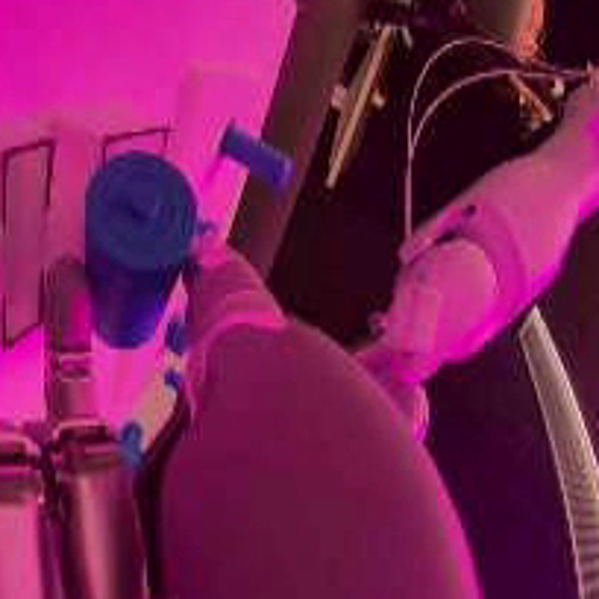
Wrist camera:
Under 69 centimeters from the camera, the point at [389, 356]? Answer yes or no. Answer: Yes.
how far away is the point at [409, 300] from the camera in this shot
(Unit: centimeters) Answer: 38.9 centimeters.
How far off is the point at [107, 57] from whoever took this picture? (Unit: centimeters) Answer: 11.9 centimeters.
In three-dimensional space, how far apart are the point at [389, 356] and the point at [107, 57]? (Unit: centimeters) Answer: 33.3 centimeters.
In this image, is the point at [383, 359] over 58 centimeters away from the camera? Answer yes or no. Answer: No.
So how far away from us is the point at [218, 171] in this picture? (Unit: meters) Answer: 0.257 meters.
